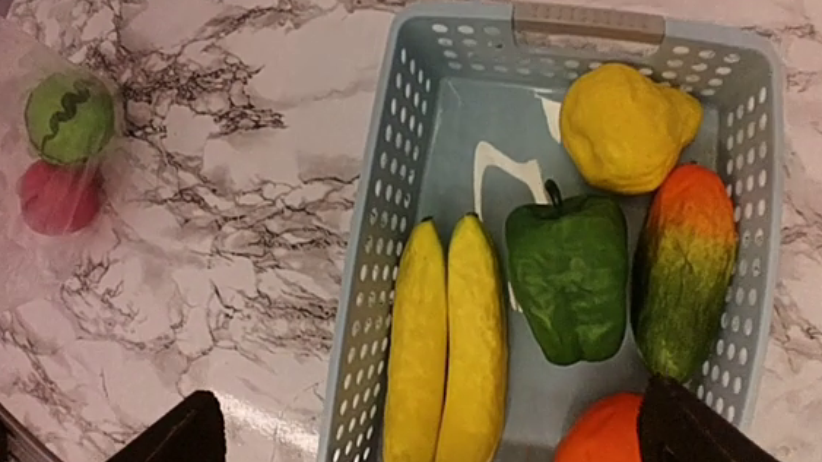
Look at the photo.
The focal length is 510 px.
If something struck the red-pink ball on its left as seen in the photo, would the red-pink ball move toward the middle or the edge of the frame?
the middle
Coming at the red-pink ball from the side nearest the gripper: is that from the right or left in the image?
right
